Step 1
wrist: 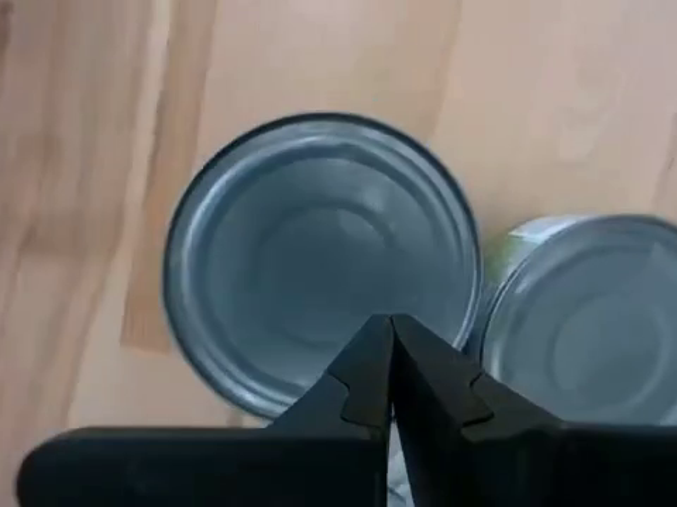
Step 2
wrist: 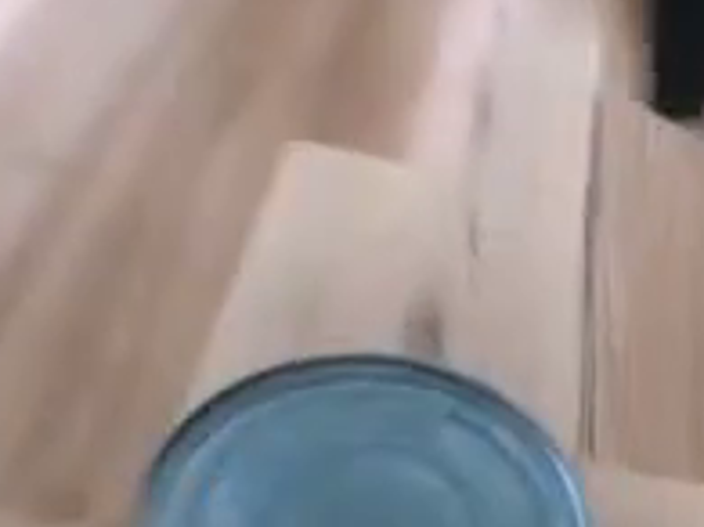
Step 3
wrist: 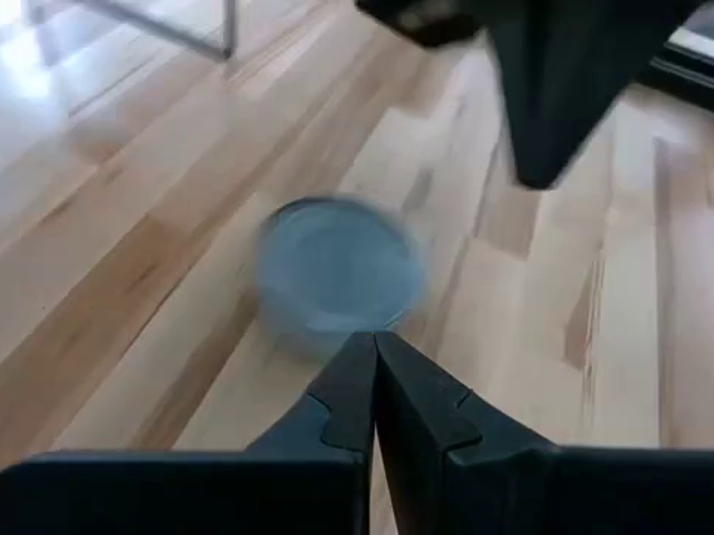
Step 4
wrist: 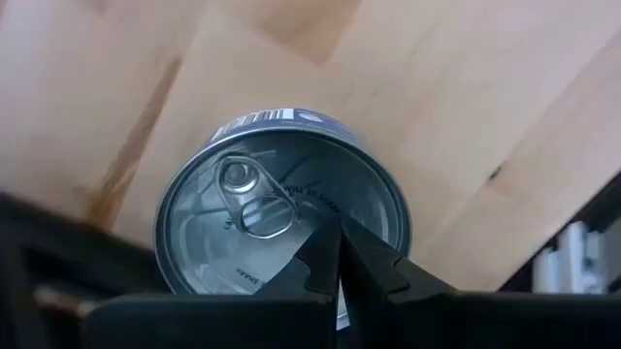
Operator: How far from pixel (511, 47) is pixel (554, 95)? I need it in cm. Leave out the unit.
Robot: 2.6
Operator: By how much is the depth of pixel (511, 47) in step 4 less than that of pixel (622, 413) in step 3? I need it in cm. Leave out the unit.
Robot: 15.5
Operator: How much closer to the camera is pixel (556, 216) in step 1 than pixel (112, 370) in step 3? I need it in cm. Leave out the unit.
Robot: 5.6
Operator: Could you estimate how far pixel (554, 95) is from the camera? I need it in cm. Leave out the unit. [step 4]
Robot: 11.6
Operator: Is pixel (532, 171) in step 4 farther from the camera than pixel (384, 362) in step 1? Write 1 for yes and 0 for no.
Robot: 1
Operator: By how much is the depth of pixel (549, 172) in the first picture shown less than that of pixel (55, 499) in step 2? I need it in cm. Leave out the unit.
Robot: 10.6
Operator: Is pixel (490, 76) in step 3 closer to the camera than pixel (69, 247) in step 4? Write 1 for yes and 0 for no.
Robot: 0
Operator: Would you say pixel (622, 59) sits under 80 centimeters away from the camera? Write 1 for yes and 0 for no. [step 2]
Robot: 1
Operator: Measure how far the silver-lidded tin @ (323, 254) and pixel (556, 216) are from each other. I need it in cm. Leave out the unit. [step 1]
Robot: 8.9
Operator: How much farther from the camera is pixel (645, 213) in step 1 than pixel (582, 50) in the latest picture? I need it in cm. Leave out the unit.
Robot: 5.5
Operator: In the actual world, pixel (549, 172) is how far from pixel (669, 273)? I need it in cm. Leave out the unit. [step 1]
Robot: 5.0
